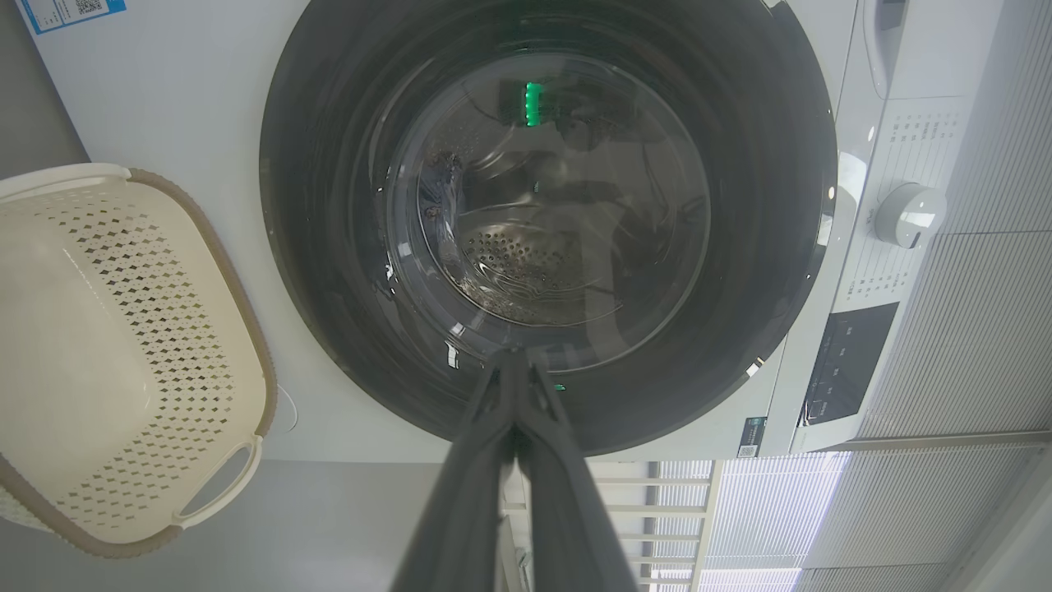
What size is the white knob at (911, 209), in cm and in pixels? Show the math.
Real size ≈ 5.5 cm
Opposite edges: (901, 247), (919, 184)
Apparent size = √((919 − 901)² + (247 − 184)²) = 66 px
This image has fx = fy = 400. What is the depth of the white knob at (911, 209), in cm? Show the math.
Distance = focal length × real size ÷ apparent size = 400 × 5.5 ÷ 66 = 33.3 cm
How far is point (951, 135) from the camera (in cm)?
32.2
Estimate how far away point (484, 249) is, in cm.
41.1
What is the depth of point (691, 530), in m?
1.670
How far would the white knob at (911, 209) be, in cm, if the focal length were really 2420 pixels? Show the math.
Distance = focal length × real size ÷ apparent size = 2420 × 5.5 ÷ 66 = 201.7 cm
